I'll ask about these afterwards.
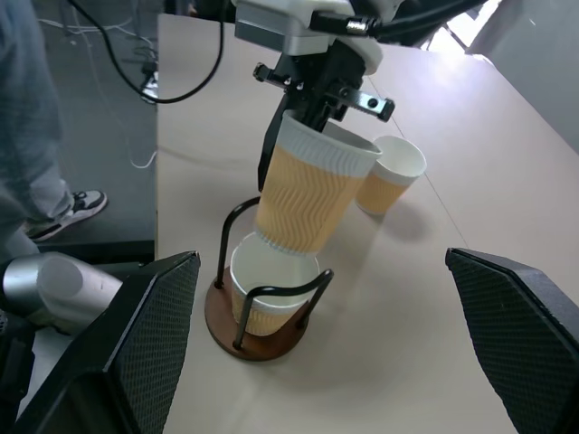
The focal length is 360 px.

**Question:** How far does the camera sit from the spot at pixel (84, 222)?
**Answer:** 1.178 m.

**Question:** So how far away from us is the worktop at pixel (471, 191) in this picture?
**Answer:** 0.556 m.

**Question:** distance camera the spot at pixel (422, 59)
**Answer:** 0.805 m.

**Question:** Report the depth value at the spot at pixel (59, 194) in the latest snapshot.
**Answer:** 1.021 m.

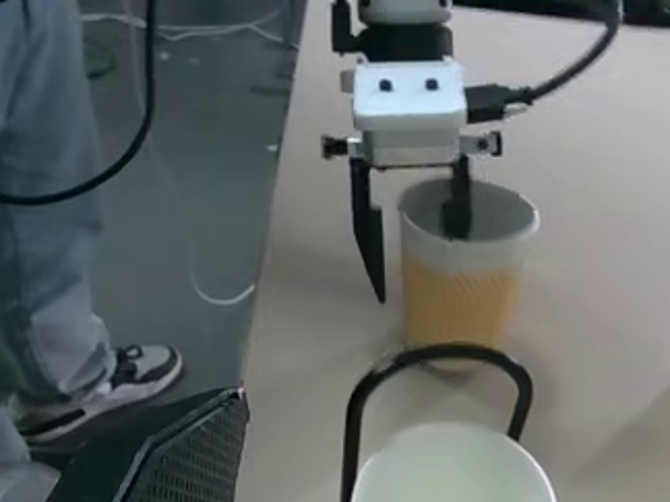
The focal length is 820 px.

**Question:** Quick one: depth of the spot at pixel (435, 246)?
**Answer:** 0.404 m.

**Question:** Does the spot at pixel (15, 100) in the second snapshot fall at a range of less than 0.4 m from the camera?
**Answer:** No.

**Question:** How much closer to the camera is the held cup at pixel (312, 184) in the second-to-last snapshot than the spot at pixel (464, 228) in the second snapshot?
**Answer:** 0.201 m.

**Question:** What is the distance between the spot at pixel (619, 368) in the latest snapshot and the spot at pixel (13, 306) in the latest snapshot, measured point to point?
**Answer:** 0.773 m.

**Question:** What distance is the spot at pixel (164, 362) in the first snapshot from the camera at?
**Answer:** 0.076 m.

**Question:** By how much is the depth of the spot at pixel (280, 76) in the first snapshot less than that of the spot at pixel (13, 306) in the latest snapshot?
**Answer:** 0.761 m.

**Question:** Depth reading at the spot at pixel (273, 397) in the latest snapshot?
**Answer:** 0.433 m.

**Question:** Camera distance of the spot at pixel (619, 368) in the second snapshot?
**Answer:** 0.454 m.

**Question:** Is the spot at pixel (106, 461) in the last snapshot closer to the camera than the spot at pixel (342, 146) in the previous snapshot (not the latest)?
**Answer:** Yes.

